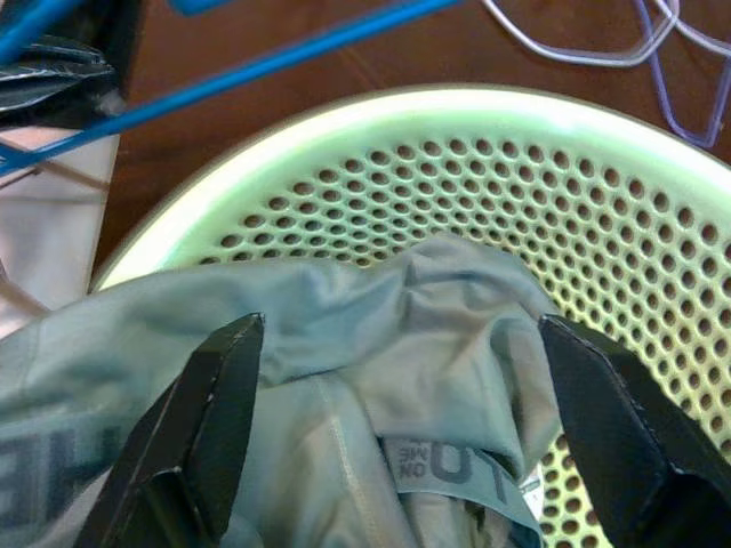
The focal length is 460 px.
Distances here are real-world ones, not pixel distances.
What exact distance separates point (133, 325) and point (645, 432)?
4.85 inches

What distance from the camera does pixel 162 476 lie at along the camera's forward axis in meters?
0.07

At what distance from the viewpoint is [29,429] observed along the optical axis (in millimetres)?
109

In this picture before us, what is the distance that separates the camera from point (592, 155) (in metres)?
0.19

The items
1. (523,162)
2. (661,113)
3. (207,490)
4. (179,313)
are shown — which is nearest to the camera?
(207,490)

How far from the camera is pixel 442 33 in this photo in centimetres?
33.6

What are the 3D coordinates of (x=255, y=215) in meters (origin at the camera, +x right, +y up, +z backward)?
(-0.043, 0.021, -0.180)

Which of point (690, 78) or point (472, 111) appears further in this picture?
point (690, 78)

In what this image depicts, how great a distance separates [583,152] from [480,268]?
64 mm

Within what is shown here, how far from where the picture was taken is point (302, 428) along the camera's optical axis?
18.1 centimetres

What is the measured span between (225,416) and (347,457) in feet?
0.34

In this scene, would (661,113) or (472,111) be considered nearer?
(472,111)

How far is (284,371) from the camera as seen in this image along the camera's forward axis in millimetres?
189

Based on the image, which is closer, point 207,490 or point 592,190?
point 207,490

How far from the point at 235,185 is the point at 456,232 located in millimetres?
112

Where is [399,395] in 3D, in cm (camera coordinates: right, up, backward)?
(1.4, -5.2, -19.2)

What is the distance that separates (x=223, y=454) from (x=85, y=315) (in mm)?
63

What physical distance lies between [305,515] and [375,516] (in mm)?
25

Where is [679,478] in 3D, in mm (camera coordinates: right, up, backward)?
(45, -30, -66)

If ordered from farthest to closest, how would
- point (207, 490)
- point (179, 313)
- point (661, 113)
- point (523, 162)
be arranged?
point (661, 113), point (523, 162), point (179, 313), point (207, 490)

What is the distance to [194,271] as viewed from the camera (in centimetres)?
14.9

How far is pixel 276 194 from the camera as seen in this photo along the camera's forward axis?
17.8cm

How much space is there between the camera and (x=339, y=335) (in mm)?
199
